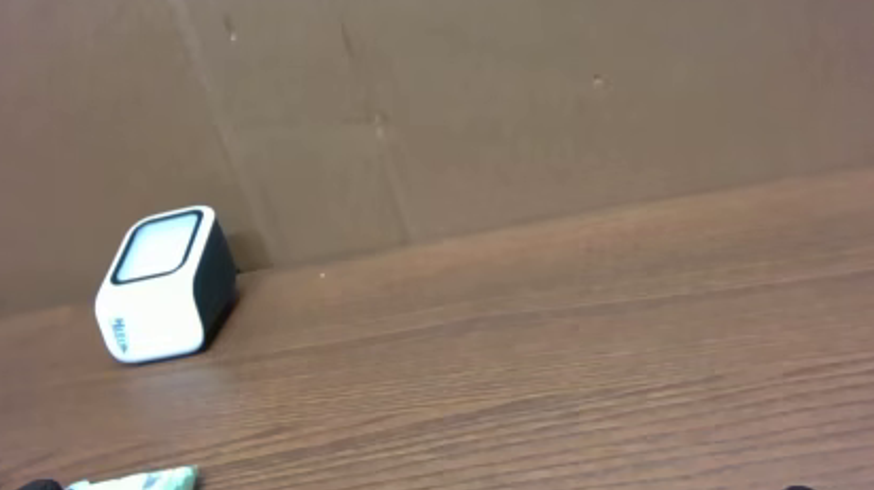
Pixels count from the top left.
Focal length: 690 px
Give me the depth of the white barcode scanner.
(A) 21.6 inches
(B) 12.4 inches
A
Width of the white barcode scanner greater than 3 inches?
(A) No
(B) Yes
B
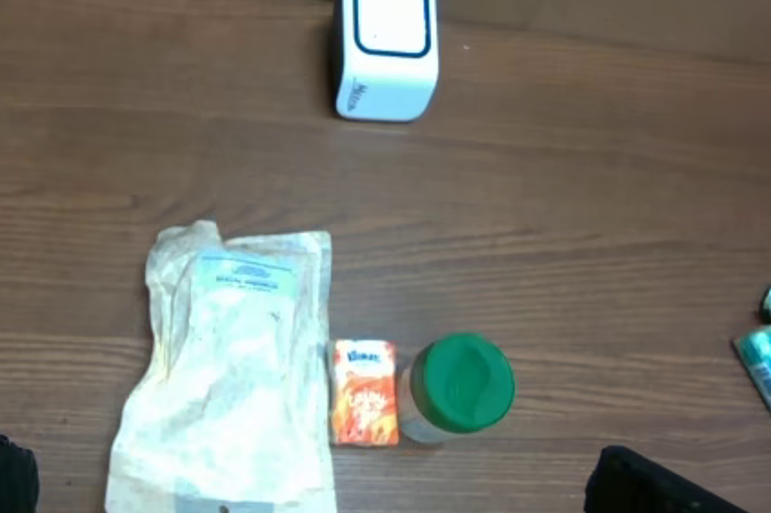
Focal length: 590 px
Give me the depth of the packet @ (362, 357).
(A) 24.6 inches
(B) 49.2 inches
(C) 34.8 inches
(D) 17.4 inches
D
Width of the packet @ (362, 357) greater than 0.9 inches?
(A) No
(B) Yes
B
